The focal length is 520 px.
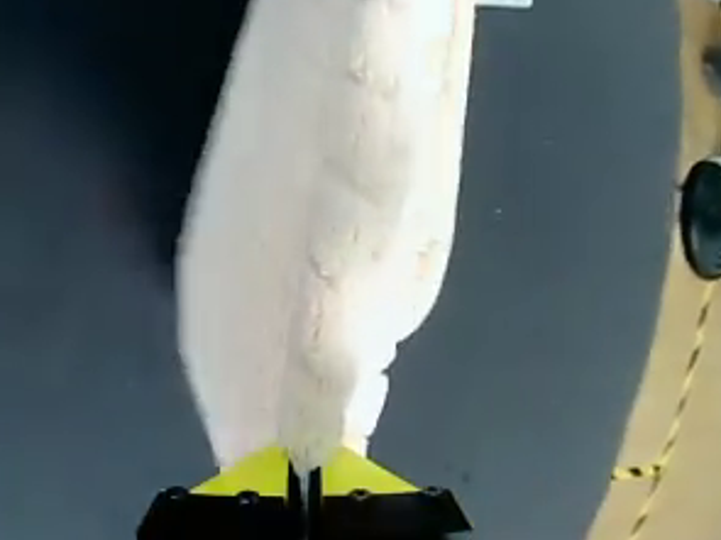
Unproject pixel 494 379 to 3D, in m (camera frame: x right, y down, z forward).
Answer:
(0.103, 0.083, 0.379)

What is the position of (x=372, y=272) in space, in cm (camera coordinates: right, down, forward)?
(0.3, 0.0, 11.0)

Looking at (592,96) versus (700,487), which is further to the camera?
(700,487)

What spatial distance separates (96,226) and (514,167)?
293 millimetres

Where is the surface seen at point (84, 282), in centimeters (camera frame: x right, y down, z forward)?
(-16.2, 0.8, 27.2)

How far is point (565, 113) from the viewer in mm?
389

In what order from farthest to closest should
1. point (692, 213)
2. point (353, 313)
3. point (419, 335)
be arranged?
point (692, 213) > point (419, 335) > point (353, 313)

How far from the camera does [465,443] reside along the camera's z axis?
37.4 centimetres

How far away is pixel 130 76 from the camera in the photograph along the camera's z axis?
0.273 metres

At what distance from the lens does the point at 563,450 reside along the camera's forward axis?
1.361 ft

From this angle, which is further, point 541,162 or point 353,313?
point 541,162

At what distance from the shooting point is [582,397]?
417mm

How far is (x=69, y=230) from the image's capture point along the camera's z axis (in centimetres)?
26.7

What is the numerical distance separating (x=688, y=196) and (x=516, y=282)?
3.227ft

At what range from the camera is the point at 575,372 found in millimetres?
410

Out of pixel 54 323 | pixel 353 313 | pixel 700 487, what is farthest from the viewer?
pixel 700 487

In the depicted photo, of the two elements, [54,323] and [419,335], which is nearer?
[54,323]

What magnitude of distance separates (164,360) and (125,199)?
0.100 m

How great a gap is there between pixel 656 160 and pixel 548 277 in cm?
18.4

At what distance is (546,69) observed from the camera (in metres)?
0.380

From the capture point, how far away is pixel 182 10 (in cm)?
28.0

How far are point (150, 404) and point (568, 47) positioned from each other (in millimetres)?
423

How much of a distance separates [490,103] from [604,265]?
174mm
